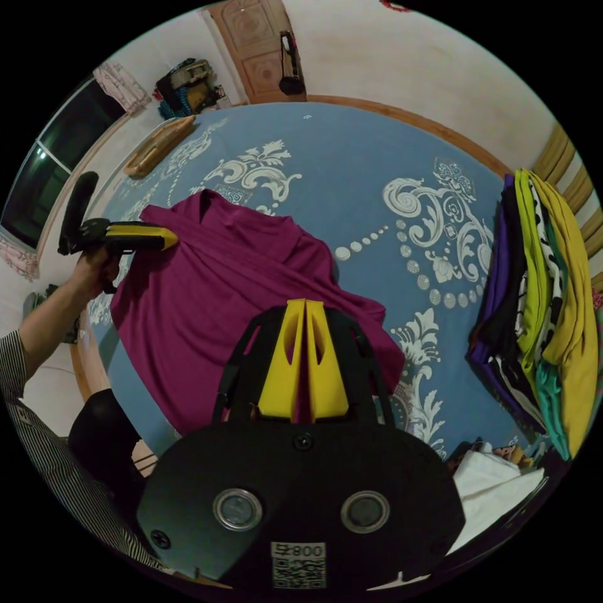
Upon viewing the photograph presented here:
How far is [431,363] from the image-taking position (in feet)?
0.70

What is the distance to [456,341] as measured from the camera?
211 millimetres

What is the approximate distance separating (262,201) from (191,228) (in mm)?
165

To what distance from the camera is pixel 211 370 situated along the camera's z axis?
0.26m

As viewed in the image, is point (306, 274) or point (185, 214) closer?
point (306, 274)

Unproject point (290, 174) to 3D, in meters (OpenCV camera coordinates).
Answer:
(-0.029, -0.291, 0.325)

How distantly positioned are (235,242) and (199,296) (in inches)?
4.62

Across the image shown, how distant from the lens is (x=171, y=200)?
0.39 metres

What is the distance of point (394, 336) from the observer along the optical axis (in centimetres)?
23.1

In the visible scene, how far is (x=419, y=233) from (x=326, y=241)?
169mm

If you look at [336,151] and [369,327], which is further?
[336,151]

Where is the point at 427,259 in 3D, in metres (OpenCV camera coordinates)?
(0.205, -0.080, 0.245)

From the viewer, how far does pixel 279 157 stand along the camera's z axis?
34.4cm

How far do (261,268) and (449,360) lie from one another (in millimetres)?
328

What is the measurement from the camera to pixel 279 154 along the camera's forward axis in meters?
0.35

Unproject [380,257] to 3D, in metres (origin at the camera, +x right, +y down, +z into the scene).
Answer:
(0.122, -0.079, 0.258)

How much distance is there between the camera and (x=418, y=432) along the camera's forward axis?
0.19 metres

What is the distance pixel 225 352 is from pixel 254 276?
0.421 ft

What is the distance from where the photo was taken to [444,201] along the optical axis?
0.846 ft

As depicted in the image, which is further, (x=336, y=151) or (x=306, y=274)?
(x=336, y=151)

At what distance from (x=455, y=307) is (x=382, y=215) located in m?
0.20
